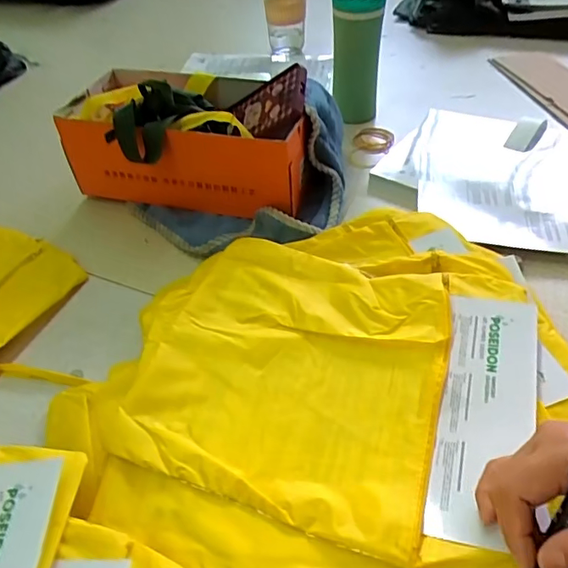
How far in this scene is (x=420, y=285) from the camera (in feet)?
1.55

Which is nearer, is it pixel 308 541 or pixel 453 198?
pixel 308 541

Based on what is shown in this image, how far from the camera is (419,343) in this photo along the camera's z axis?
0.43 m

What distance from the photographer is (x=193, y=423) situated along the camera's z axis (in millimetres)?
412

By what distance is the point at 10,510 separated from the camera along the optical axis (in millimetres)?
339

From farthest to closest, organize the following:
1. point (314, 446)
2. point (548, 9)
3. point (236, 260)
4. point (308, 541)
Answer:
point (548, 9), point (236, 260), point (314, 446), point (308, 541)

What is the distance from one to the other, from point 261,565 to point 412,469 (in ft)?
0.41

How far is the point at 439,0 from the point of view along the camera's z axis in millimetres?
1094

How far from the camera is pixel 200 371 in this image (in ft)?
1.45

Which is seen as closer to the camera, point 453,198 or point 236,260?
point 236,260

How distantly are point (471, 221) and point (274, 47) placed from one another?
0.62 metres

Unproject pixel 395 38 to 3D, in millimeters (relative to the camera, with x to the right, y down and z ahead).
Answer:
(236, -519, 1073)

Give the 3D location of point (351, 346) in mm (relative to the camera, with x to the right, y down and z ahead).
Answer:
(59, 55, 447)

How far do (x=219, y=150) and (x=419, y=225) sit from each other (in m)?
0.23

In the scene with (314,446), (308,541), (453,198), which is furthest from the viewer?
(453,198)

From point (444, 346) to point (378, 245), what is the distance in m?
0.15

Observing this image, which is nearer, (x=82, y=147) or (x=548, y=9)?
(x=82, y=147)

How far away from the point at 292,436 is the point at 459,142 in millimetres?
630

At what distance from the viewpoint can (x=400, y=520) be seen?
342 millimetres

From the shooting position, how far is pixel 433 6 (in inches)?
42.93

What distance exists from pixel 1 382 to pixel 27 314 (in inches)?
3.02

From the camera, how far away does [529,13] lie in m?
1.09

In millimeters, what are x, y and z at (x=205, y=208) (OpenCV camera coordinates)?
(-100, -95, 646)
